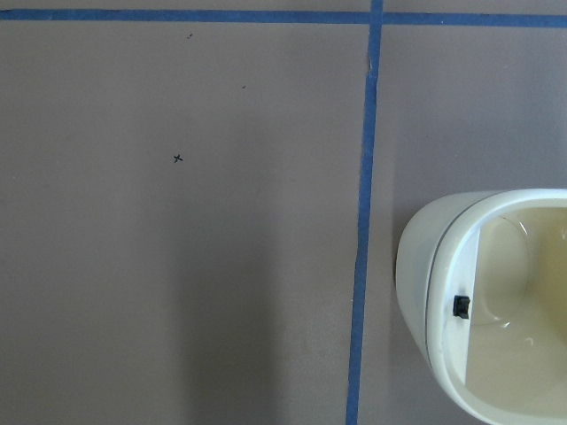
From the viewpoint of this shot, is the surface at column 307, row 380 under 90 cm away?
yes
Quick one: depth of the surface at column 112, row 150? Use centimeters.
roughly 37.1 cm
Length of the straight line joining the surface at column 112, row 150 and the surface at column 547, row 80? Use centimeters.
roughly 38.2 cm
Not the pixel distance, the real one: how far is the surface at column 469, row 283 from the surface at column 371, row 338? Use centimeters.
roughly 15.6 cm
what depth is the surface at column 469, row 283 at
Use centimeters.
roughly 22.8 cm
the depth at the surface at column 472, row 122? Use centimeters.
roughly 34.7 cm
